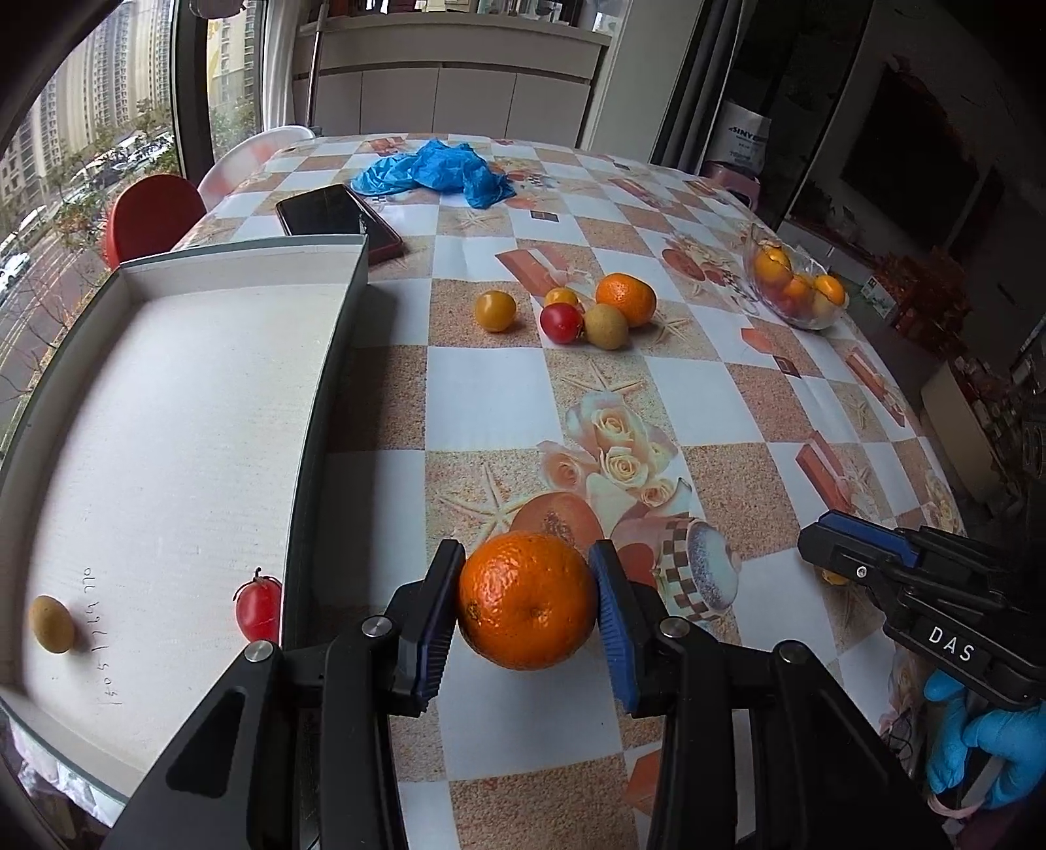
If the robot picked up the red tomato at column 560, row 323, it would carry it to the phone by moving it to the left in the frame.
Which way the tan fruit at column 605, row 325 moves to reach the phone, left or right in the image: left.
To place the phone at the yellow fruit at column 494, row 309, the robot would have to move it horizontally to the right in the image.
